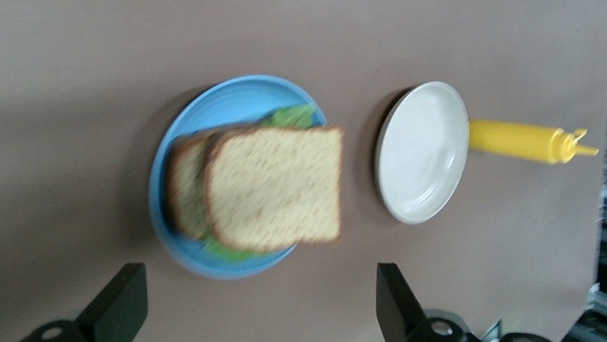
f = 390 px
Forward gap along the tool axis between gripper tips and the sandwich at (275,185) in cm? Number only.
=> 19.2
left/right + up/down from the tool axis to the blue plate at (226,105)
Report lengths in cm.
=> left: 4.9, up: 6.1
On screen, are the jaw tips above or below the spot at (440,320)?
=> above
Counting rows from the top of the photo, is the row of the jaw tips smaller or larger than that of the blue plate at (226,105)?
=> larger
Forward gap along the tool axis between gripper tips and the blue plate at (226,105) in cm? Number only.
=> 21.9
